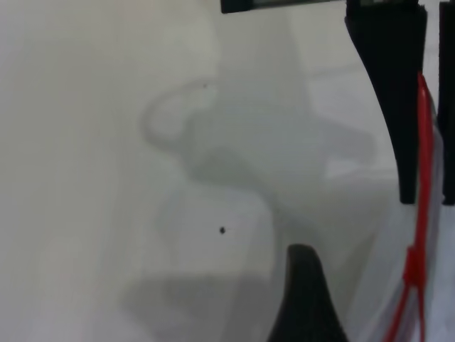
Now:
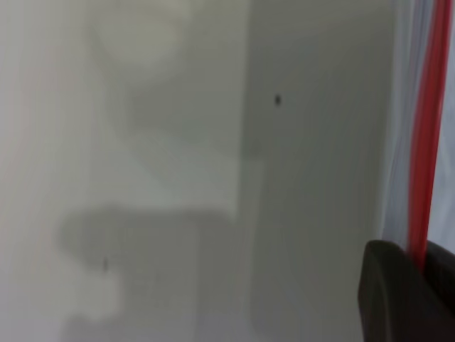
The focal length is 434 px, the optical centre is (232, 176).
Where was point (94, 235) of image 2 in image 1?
out of view
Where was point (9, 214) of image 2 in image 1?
out of view
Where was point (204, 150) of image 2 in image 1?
[157, 311]
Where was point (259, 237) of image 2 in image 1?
out of view
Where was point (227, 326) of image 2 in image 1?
out of view
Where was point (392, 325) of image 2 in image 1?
on the gripper
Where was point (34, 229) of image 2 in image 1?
out of view
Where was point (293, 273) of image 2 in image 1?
out of view
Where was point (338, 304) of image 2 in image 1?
out of view
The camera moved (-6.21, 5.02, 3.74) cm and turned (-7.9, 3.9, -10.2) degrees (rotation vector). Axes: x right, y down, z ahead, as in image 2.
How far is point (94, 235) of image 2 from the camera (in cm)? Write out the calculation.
Same point in image 1: out of view, so can't triangulate
Estimated depth ≈ 23.2 cm
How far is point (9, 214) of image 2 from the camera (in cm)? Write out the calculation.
Same point in image 1: out of view, so can't triangulate
Estimated depth ≈ 22.5 cm
